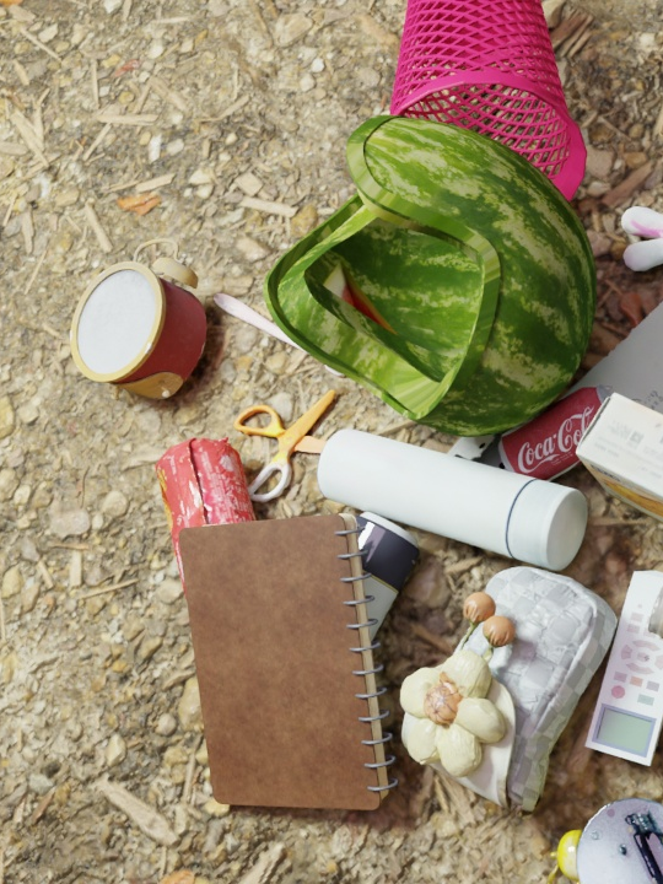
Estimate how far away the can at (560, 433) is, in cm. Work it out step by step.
Edge pixels: (501, 463), (609, 394)
Actual span parallel to the image plane ≈ 10.5 cm
Span in pixels = √((609 − 501)² + (463 − 394)²) = 128 px
Focal length ≈ 1130 px
Distance from the camera = focal length × actual span / span in pixels = 1130 × 10.5 / 128 = 92.7 cm
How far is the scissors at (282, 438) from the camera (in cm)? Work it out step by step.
Edge pixels: (235, 421), (336, 399)
Actual span parallel to the image plane ≈ 9.5 cm
Span in pixels = √((336 − 235)² + (421 − 399)²) = 103 px
Distance from the camera = focal length × actual span / span in pixels = 1130 × 9.5 / 103 = 104.2 cm
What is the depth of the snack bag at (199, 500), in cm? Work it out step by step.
Edge pixels: (156, 462), (180, 571)
Actual span parallel to the image plane ≈ 9.7 cm
Span in pixels = √((180 − 156)² + (571 − 462)²) = 112 px
Distance from the camera = focal length × actual span / span in pixels = 1130 × 9.7 / 112 = 97.9 cm
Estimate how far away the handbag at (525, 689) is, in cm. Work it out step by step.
Edge pixels: (568, 576), (470, 788)
Actual span parallel to the image plane ≈ 17.2 cm
Span in pixels = √((568 − 470)² + (788 − 576)²) = 234 px
Distance from the camera = focal length × actual span / span in pixels = 1130 × 17.2 / 234 = 83.1 cm
